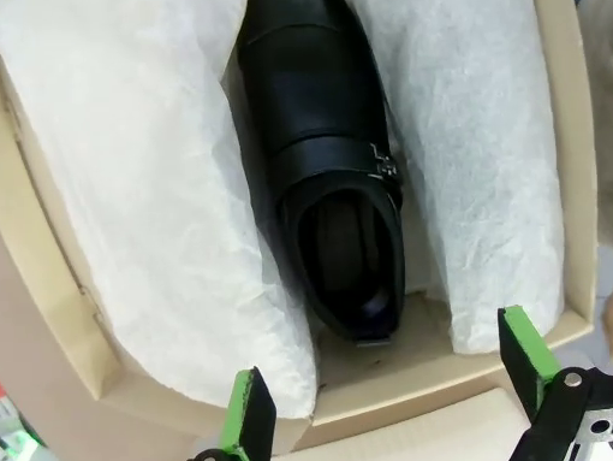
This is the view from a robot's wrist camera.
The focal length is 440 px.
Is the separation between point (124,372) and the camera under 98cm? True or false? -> True.
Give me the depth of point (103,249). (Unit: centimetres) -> 27.8cm.
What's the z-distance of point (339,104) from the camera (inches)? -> 9.1in.
